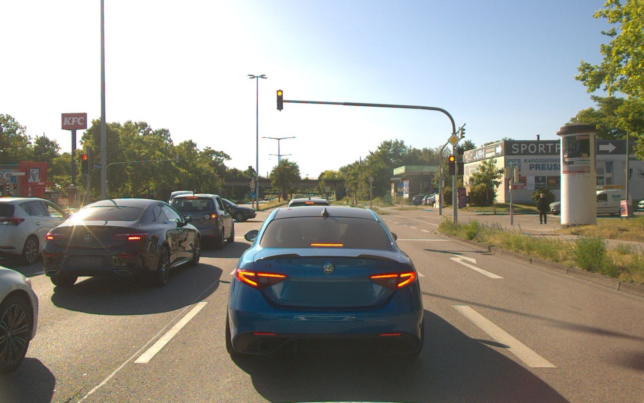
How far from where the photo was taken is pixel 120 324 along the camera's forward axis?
667cm

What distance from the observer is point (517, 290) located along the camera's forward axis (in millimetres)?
9475

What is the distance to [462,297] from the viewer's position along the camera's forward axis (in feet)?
28.6

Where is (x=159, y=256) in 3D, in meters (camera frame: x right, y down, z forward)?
(-2.71, 0.87, 9.18)

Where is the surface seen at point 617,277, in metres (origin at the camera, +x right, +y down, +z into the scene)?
(5.49, 1.34, 10.18)

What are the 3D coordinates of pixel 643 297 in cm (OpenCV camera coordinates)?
(527, 150, 898)

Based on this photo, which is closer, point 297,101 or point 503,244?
point 503,244

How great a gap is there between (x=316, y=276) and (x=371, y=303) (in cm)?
57

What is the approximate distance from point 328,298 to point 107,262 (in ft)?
16.4

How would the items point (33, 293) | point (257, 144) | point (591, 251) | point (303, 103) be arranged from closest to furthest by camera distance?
point (33, 293)
point (591, 251)
point (303, 103)
point (257, 144)

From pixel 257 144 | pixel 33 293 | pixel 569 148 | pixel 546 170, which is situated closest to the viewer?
pixel 33 293

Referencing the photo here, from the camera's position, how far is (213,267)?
12.1 meters

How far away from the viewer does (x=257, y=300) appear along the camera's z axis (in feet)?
15.0

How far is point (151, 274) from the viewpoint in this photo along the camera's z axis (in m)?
9.07

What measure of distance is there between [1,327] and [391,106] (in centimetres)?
2159

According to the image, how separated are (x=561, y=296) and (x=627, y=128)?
11.3 meters

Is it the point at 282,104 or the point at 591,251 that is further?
the point at 282,104

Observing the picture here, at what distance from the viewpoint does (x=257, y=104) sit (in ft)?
201

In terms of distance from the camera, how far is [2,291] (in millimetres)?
4544

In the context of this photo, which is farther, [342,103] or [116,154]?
[116,154]

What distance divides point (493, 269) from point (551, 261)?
1572 millimetres

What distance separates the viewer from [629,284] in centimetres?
964

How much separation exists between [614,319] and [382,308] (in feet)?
14.4
